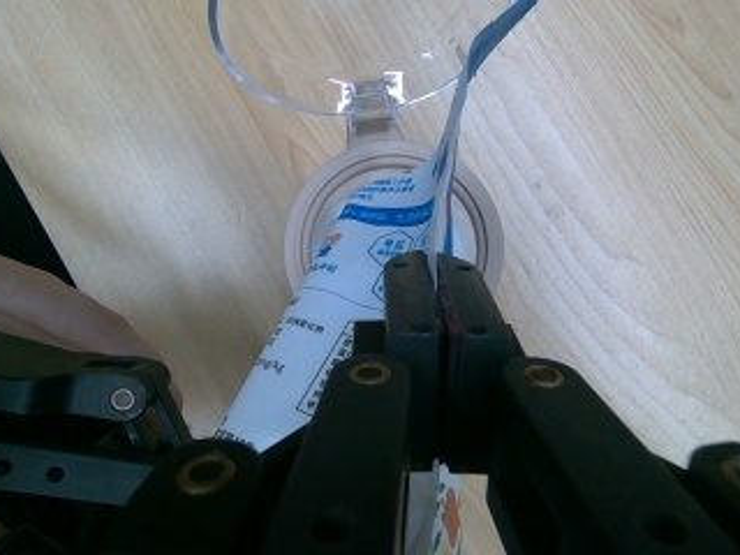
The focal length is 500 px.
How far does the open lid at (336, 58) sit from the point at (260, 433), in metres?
Estimated: 0.226 metres.

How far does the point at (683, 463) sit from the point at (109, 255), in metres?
Estimated: 0.326 metres.

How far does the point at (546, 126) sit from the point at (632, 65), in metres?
Estimated: 0.060 metres.

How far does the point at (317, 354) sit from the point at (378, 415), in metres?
Estimated: 0.069 metres.

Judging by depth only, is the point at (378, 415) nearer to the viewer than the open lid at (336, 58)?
yes

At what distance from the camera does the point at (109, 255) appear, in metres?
Around 0.275 metres.

